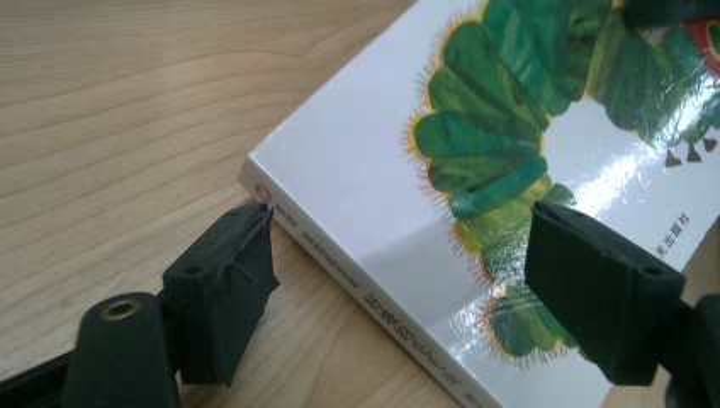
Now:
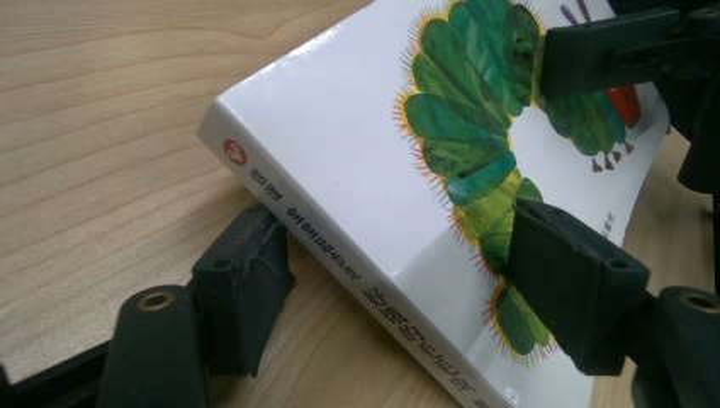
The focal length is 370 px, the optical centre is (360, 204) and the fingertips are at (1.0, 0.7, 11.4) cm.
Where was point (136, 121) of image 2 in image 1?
[202, 132]
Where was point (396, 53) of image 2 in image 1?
[412, 74]
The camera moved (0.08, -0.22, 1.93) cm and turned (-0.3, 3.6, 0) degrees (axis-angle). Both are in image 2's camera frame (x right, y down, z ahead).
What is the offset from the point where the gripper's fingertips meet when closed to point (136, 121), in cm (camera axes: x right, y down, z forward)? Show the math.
Same point in image 1: (202, 132)
Lens distortion: small
Without the rotation = (202, 132) rotated by (0.3, -3.6, 0) degrees = (174, 128)
Disparity in x = 174 − 136 = 38 px
Pixels from centre = 174 − 360 = -186 px
Depth = (focal length × move right − pixels from centre × move ahead) ÷ disparity = (370 × 0.08 − (-186) × 1.93) ÷ 38 = (29.6 − (-358.98)) ÷ 38 = 388.58 ÷ 38 = 10.2 cm
Right of the camera = (x − centre x) × depth ÷ focal length = (136 − 360) × 10.2 ÷ 370 = -6.2 cm
Down from the camera = (y − centre y) × depth ÷ focal length = (121 − 204) × 10.2 ÷ 370 = -2.3 cm
Offset = (right, down, depth) − fingertips = (-6.2, -2.3, 10.2) − (1.0, 0.7, 11.4) = (-7.2, -3.0, -1.2) cm
If I closed now, would that point be between the fingertips? no
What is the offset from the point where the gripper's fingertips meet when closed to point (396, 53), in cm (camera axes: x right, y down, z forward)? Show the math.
Same point in image 1: (412, 74)
Lens distortion: small
Without the rotation = (412, 74) rotated by (0.3, -3.6, 0) degrees = (389, 73)
Disparity in y = 73 − 53 = 20 px
Pixels from centre = 73 − 204 = -131 px
Depth = (focal length × move down − pixels from centre × move ahead) ÷ disparity = (370 × (-0.22) − (-131) × 1.93) ÷ 20 = (-81.4 − (-252.83)) ÷ 20 = 171.43 ÷ 20 = 8.6 cm
Right of the camera = (x − centre x) × depth ÷ focal length = (396 − 360) × 8.6 ÷ 370 = 0.8 cm
Down from the camera = (y − centre y) × depth ÷ focal length = (53 − 204) × 8.6 ÷ 370 = -3.5 cm
Offset = (right, down, depth) − fingertips = (0.8, -3.5, 8.6) − (1.0, 0.7, 11.4) = (-0.2, -4.2, -2.8) cm
If I closed now, would that point be between the fingertips? no
